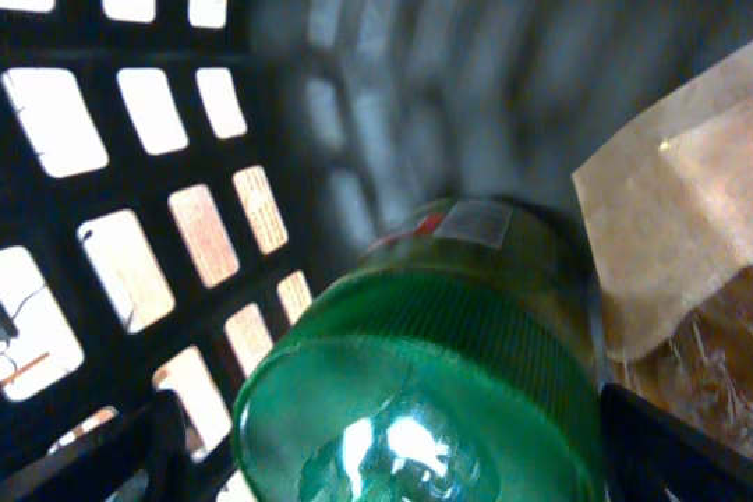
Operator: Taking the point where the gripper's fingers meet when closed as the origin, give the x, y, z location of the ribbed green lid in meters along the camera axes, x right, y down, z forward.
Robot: [0.005, -0.012, -0.028]
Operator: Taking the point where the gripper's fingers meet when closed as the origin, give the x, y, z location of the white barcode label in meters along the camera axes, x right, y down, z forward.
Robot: [0.022, -0.041, 0.017]
